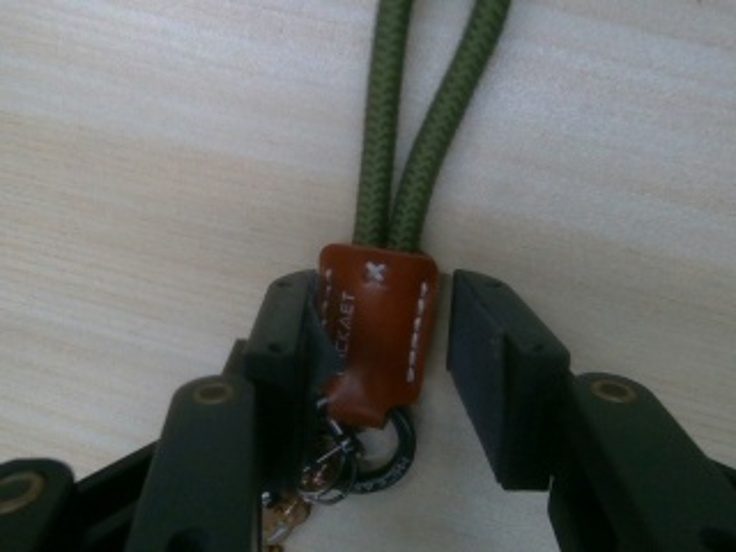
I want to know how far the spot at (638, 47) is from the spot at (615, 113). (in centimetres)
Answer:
1.4 cm
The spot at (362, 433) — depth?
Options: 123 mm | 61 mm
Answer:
123 mm
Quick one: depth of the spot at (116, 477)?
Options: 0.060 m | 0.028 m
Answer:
0.060 m
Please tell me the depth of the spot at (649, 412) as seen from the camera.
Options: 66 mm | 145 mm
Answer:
66 mm
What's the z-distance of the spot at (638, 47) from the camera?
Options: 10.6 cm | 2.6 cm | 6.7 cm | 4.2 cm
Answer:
10.6 cm
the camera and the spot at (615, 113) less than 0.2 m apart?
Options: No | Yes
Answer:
Yes
